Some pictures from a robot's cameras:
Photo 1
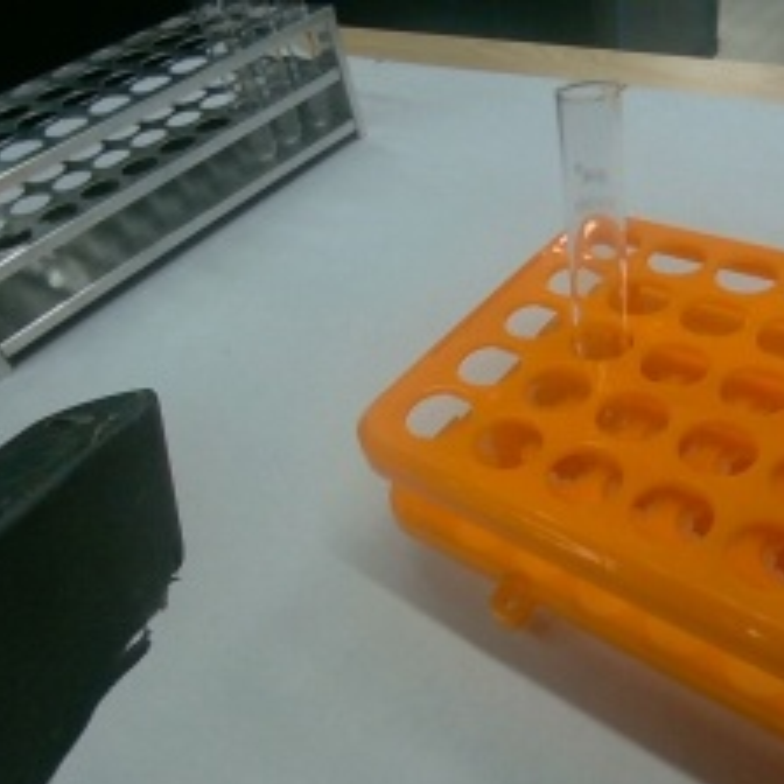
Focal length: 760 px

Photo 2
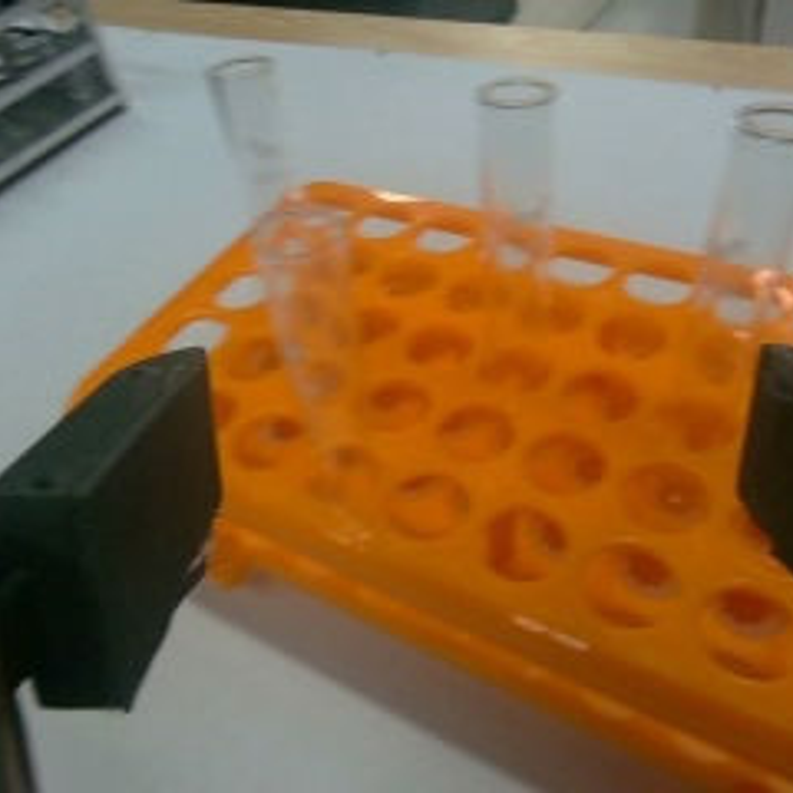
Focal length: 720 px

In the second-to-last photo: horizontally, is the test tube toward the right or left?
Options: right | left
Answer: right
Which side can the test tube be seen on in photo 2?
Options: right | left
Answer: left
